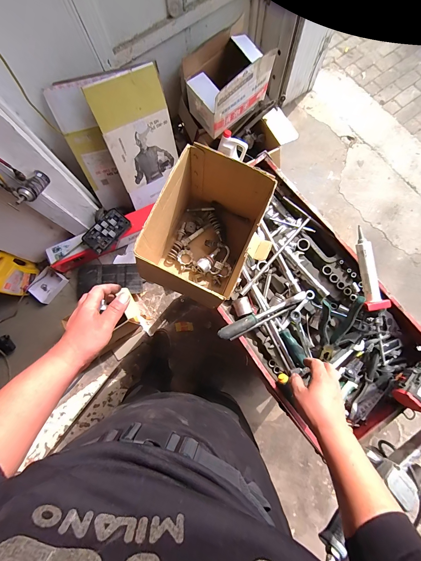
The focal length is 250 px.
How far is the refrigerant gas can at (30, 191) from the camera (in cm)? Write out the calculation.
Edge pixels: (12, 207), (49, 178)
True size ≈ 18.0 cm
Size in pixels = √((49 − 12)² + (207 − 178)²) = 47 px
Distance = focal length × true size / size in pixels = 250 × 18.0 / 47 = 95.7 cm
